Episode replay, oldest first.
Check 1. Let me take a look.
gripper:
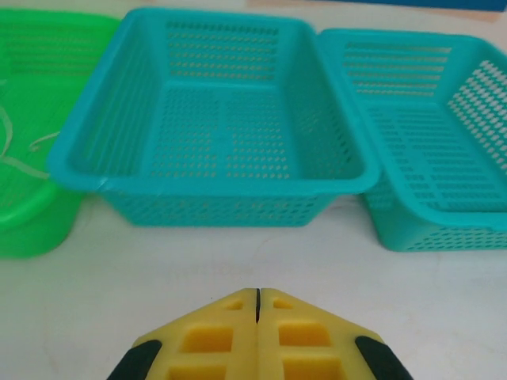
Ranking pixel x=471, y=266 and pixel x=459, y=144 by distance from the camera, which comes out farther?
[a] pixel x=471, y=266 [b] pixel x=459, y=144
b
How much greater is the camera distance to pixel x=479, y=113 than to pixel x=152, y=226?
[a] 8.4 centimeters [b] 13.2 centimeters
b
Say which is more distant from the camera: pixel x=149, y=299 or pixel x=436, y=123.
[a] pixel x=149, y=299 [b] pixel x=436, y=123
b
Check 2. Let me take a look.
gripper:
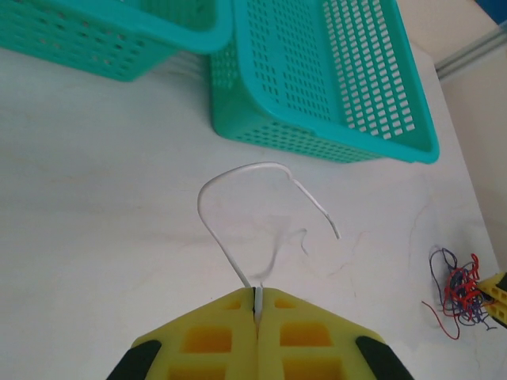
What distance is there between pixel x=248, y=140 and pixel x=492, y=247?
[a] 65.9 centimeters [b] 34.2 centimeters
a
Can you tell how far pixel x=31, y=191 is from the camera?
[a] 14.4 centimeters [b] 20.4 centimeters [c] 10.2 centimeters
b
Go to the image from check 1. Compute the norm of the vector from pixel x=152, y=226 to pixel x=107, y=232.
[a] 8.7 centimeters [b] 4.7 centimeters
b
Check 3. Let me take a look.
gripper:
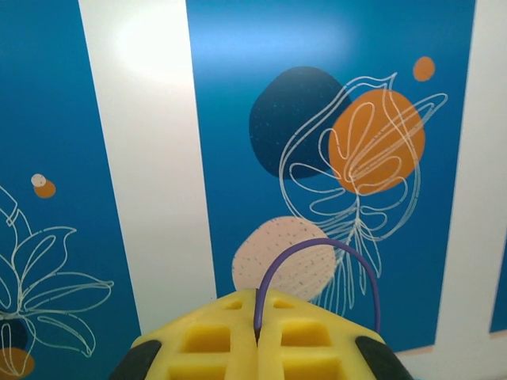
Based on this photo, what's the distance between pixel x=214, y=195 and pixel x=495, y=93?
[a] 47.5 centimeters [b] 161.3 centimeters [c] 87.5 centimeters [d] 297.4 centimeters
a
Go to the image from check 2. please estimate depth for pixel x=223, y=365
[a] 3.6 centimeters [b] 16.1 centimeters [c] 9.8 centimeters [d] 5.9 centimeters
d
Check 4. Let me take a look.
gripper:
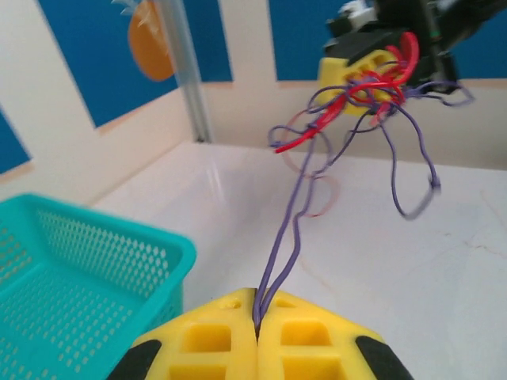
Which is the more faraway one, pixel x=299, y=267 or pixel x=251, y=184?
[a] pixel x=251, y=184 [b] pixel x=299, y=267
a
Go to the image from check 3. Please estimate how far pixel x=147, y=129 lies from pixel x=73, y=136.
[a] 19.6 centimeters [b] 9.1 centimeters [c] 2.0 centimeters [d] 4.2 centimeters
b
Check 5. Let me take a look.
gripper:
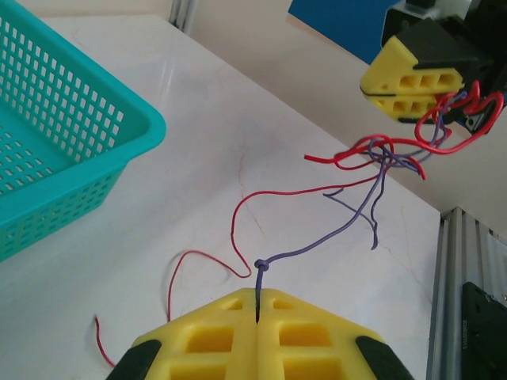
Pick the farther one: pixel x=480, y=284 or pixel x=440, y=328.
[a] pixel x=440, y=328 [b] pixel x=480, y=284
b
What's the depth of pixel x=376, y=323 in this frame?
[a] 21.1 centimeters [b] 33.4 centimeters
b
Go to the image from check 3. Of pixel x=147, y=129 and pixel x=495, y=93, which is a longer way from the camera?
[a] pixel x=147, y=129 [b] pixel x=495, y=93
b
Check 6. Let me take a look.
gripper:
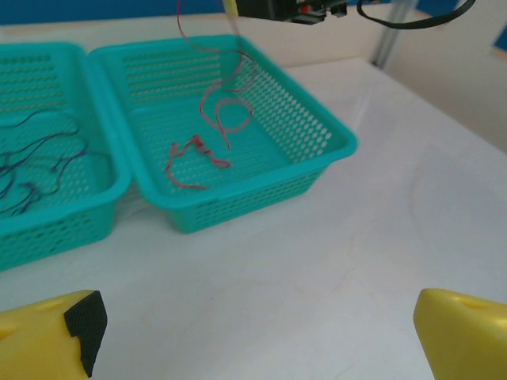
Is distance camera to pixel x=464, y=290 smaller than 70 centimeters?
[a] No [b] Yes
b
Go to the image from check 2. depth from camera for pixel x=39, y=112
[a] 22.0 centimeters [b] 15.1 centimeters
a
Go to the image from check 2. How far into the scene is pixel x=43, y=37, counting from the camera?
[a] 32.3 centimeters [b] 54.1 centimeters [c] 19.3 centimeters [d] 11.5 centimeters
c
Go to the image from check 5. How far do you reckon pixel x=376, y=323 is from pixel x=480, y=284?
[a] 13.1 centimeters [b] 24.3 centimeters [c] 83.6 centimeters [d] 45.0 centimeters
b
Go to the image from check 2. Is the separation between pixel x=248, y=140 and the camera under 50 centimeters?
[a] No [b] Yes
b
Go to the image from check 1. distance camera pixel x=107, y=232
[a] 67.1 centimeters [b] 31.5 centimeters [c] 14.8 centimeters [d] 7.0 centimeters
b
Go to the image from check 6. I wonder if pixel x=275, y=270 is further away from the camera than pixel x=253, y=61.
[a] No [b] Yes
a
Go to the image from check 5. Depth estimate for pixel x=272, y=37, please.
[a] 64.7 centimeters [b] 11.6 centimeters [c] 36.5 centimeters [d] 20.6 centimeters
a
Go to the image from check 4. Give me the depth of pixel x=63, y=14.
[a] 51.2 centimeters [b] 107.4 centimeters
a
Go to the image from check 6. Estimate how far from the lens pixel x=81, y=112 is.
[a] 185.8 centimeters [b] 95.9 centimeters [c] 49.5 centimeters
c
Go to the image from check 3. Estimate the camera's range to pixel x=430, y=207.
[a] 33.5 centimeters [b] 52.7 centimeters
b
